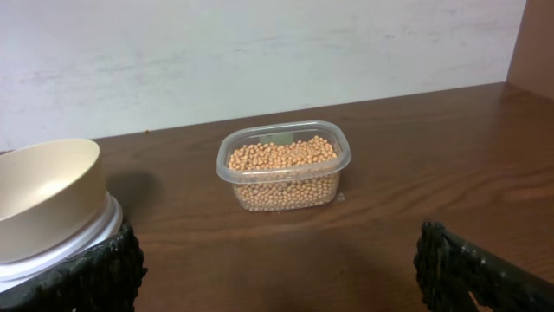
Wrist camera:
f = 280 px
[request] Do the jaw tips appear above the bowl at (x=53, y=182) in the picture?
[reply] No.
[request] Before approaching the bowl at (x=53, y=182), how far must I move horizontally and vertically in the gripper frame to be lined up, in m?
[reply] Shift 0.299m to the left and 0.118m down.
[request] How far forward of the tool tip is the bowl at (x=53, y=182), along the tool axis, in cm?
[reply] Approximately 25.1cm.
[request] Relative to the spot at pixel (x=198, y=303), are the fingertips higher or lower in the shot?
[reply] In the shot, the fingertips appear higher than the spot at pixel (x=198, y=303).
